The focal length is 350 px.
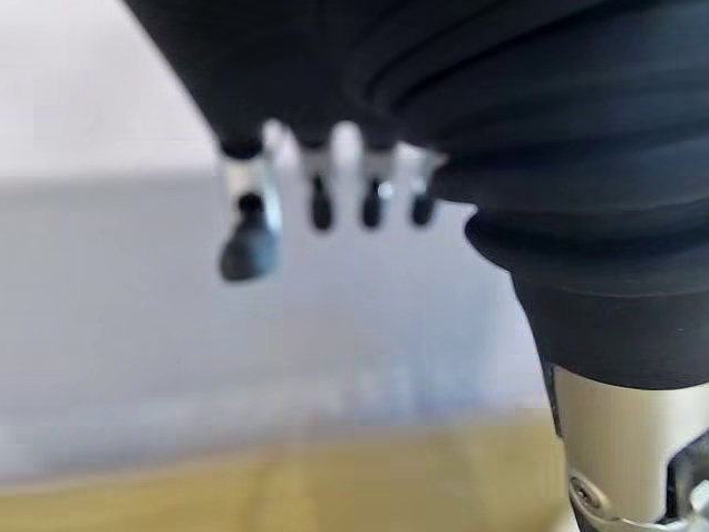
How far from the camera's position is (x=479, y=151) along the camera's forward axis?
0.222 feet

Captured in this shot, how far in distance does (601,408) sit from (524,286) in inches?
1.53

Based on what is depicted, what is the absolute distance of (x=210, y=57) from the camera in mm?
81

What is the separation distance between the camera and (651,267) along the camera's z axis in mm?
60

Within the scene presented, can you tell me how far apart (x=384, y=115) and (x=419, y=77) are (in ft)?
0.054

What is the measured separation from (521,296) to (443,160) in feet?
0.143

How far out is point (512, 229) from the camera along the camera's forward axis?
0.248 feet

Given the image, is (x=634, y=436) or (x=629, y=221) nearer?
(x=629, y=221)

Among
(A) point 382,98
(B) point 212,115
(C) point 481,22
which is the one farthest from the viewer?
(B) point 212,115

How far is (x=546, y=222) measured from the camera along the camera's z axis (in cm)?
7.0

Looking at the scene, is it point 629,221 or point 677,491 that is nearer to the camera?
point 629,221

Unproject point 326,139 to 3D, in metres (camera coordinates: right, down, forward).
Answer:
(-0.009, -0.039, 0.113)

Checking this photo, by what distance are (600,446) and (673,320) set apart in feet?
0.145

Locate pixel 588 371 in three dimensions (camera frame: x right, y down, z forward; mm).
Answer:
(61, 28, 88)

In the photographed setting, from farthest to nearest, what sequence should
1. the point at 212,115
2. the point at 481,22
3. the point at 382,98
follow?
the point at 212,115 > the point at 382,98 > the point at 481,22

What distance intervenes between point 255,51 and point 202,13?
0.44 inches

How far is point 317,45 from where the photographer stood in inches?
2.84

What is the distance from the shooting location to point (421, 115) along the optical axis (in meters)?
0.071

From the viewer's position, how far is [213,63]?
0.271 ft

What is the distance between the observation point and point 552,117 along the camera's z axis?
0.186 feet

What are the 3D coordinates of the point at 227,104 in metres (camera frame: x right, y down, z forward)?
(-0.033, -0.042, 0.094)

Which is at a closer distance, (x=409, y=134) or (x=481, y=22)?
(x=481, y=22)

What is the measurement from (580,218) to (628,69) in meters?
0.025
